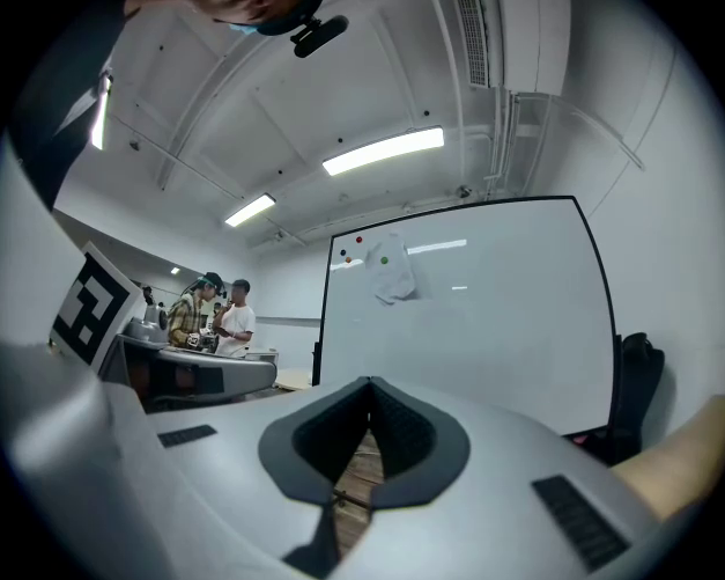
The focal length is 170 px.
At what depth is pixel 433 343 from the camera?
566 mm

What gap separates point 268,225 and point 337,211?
156.1cm

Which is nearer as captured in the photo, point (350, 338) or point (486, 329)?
point (486, 329)

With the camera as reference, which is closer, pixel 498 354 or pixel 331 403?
pixel 331 403

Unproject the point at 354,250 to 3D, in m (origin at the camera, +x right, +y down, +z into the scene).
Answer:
(-0.040, -0.194, 0.845)

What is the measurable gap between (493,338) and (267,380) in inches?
24.19

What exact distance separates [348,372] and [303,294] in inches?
115.86

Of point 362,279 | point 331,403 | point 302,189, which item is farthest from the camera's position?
point 302,189

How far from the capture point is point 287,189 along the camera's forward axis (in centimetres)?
238.9

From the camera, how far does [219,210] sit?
276.4cm

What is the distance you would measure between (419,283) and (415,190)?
227.4cm

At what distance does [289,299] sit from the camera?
3541 millimetres

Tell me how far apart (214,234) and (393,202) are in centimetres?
375.9

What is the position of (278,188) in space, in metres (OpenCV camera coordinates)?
(-1.357, -1.627, 2.423)

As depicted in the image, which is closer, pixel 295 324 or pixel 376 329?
pixel 376 329

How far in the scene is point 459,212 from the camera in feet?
2.070

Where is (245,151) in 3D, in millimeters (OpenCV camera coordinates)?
(-1638, -1929, 1796)

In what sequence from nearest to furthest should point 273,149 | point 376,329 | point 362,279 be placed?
point 376,329 < point 362,279 < point 273,149

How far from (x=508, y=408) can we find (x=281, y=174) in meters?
3.338

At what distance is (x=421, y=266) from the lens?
0.659 m

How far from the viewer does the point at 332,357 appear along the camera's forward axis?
0.750 m

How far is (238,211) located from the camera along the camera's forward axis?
7.511 ft

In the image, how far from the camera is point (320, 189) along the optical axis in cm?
244.6
